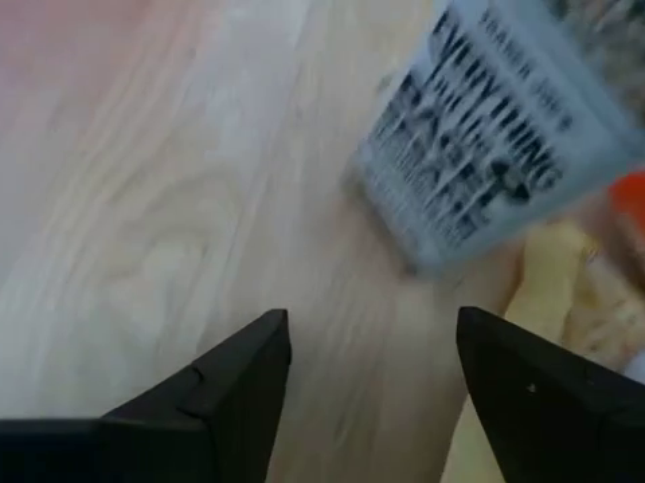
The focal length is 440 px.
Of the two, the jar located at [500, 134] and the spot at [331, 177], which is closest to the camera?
The jar located at [500, 134].
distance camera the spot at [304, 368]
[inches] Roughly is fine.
4 inches.
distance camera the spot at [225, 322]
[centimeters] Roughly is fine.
10 centimeters.
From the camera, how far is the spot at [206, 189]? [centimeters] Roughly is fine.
11 centimeters.
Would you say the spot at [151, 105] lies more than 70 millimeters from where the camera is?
Yes.
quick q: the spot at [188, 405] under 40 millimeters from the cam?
No.
